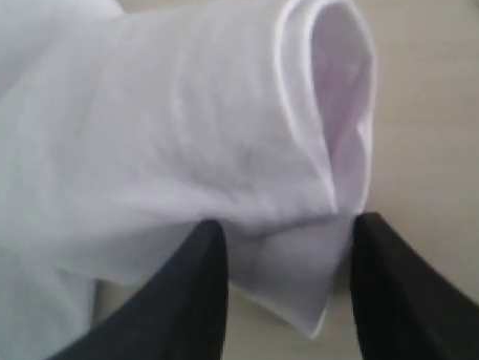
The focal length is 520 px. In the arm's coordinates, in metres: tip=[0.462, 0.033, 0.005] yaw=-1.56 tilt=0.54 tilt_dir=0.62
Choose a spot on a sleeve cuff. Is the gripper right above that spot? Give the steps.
Sleeve cuff: at (312, 150)
Where the gripper would land: (296, 260)
Gap right in the image ~ 0.007 m
Gap up in the image ~ 0.026 m
Image right, in the arm's axes = (cos(yaw), sin(yaw)) = (cos(-1.56), sin(-1.56)) = (0.011, -1.000)
Image up, in the arm's axes = (-sin(yaw), cos(yaw)) = (1.000, 0.011)
Move = gap right * image right + gap up * image up = 0.007 * (0.011, -1.000) + 0.026 * (1.000, 0.011) = (0.026, -0.007) m
New position = tip + move = (0.462, 0.033) + (0.026, -0.007) = (0.488, 0.026) m
Distance to move = sqrt(0.026**2 + (-0.007)**2) = 0.027 m
Lined up (within 0.02 m)? 0.027 >= 0.02, so no
